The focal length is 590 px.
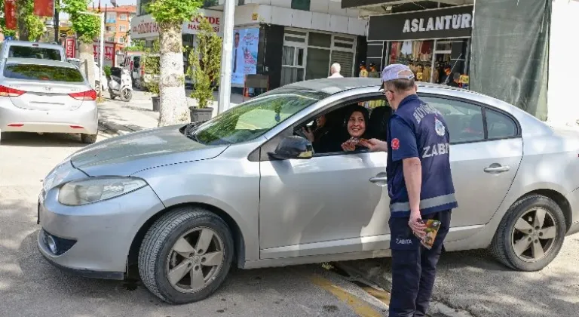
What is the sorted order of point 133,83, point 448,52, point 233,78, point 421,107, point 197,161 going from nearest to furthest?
point 421,107, point 197,161, point 448,52, point 233,78, point 133,83

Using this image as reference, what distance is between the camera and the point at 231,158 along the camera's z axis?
394 centimetres

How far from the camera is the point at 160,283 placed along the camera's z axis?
3787 mm

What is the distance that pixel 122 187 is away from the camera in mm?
3727

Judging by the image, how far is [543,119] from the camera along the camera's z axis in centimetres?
1023

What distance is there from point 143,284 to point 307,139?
1.56m

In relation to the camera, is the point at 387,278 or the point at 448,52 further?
the point at 448,52

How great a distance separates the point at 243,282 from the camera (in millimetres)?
4410

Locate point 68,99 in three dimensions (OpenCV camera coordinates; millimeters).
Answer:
(-3609, -965, 9594)

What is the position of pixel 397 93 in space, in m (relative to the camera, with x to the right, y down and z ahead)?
(0.61, -0.36, 3.29)

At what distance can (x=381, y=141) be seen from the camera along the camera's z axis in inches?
162

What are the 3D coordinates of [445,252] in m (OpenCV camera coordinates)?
(1.36, 0.82, 5.13)

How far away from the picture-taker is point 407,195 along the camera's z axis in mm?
3258

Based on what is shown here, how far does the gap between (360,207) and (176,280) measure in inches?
54.0

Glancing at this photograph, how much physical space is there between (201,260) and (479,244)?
224cm

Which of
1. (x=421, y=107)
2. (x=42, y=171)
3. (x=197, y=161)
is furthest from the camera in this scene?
(x=42, y=171)

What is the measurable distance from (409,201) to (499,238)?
189 cm

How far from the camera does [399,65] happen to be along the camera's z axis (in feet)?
11.2

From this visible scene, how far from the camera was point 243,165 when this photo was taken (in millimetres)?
3928

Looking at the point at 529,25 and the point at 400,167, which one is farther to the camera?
the point at 529,25

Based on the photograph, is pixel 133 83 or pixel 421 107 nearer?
pixel 421 107

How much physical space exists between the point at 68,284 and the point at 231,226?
1.28 m

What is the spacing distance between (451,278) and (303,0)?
75.9 feet
